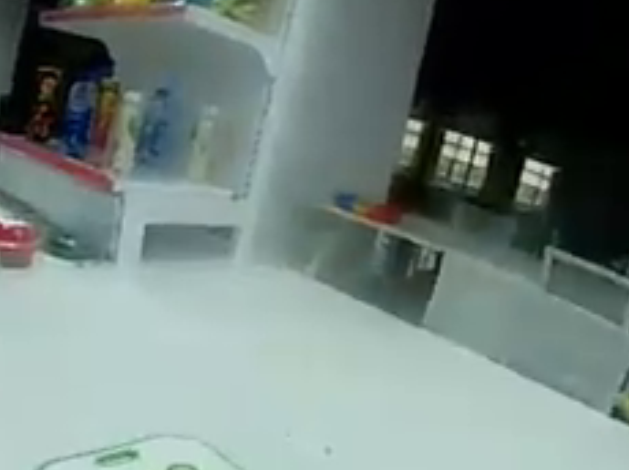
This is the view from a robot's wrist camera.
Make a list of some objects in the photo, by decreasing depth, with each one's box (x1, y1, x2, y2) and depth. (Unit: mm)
1. plastic bottle: [137, 87, 172, 172], 1405 mm
2. plastic bottle: [186, 104, 222, 183], 1299 mm
3. white display shelf: [41, 5, 279, 79], 1281 mm
4. plastic bottle: [63, 77, 98, 158], 1214 mm
5. plastic bottle: [109, 90, 145, 178], 1112 mm

